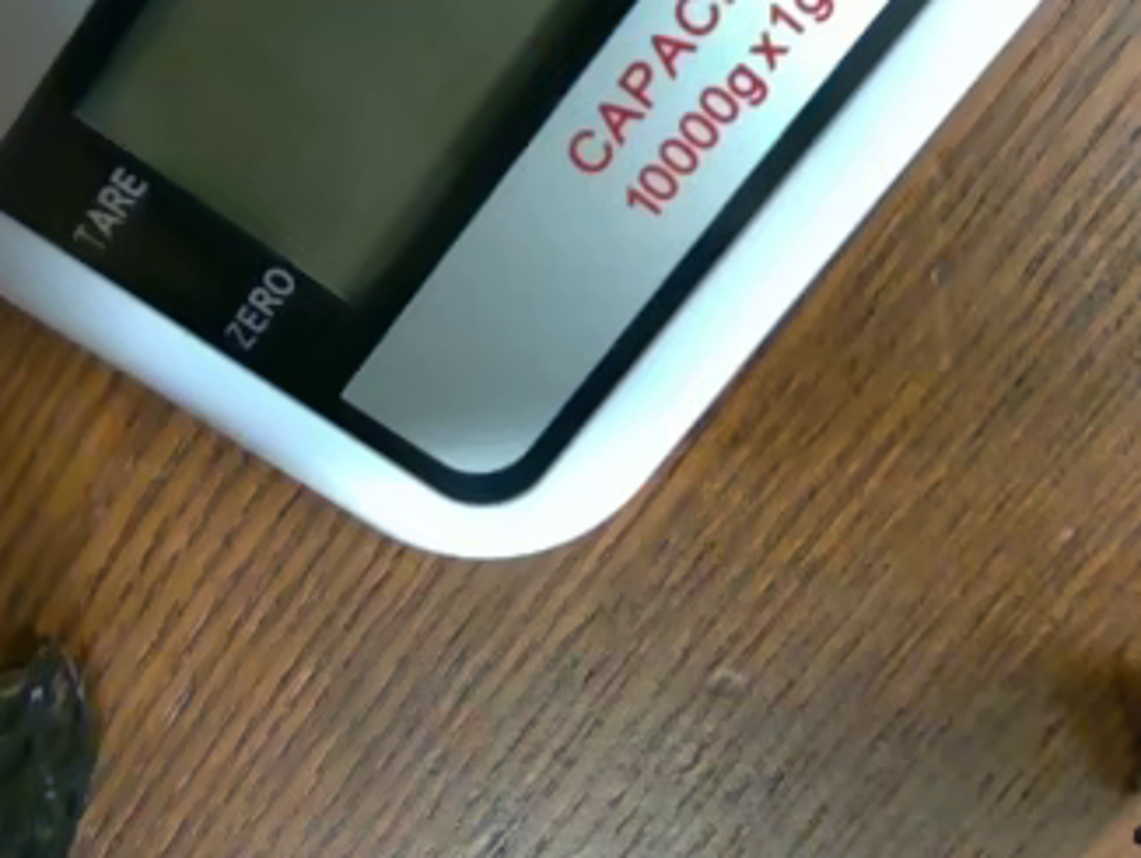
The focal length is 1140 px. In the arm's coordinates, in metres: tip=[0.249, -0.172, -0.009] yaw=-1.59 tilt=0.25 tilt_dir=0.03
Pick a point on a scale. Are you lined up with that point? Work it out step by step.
Scale: pixel (397, 36)
Where the gripper would land: (633, 708)
Offset right in the picture ≈ -0.014 m
Offset up in the picture ≈ 0.056 m
Picture right, in the arm's axes = (cos(yaw), sin(yaw)) = (cos(-1.59), sin(-1.59)) = (-0.019, -1.000)
Picture up, in the arm's axes = (-sin(yaw), cos(yaw)) = (1.000, -0.019)
Move = offset right × picture right + offset up × picture up = -0.014 × (-0.019, -1.000) + 0.056 × (1.000, -0.019) = (0.056, 0.013) m
Target = tip + move = (0.249, -0.172) + (0.056, 0.013) = (0.305, -0.159) m
Distance to move = √(0.056² + 0.013²) = 0.057 m
Lined up (within 0.02 m)? 0.057 ≥ 0.02, so no
